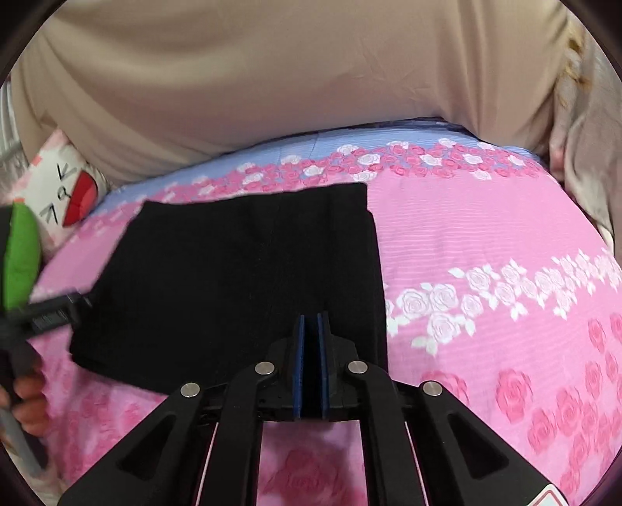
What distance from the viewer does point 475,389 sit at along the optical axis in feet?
0.361

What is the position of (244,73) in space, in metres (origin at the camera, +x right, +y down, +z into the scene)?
(-0.109, -0.301, 0.287)

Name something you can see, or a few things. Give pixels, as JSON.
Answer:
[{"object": "pants", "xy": [241, 273]}]

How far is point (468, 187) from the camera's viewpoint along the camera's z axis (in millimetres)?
266

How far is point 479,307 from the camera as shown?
5.89 inches

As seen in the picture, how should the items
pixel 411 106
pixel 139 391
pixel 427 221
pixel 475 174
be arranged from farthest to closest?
pixel 411 106 → pixel 475 174 → pixel 427 221 → pixel 139 391

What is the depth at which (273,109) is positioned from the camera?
36.1 centimetres

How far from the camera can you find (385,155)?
1.132 feet

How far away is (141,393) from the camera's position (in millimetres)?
140

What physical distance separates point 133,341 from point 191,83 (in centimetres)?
39.8

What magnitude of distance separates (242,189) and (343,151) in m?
0.182

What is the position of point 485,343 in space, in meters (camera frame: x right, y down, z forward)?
(0.121, 0.057, 0.130)

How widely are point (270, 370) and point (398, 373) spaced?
9.4cm

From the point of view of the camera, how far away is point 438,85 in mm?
299

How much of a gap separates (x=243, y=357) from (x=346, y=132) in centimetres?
43.9

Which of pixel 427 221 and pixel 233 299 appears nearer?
pixel 233 299

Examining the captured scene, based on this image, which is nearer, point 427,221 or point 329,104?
point 427,221

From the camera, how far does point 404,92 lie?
0.322 m
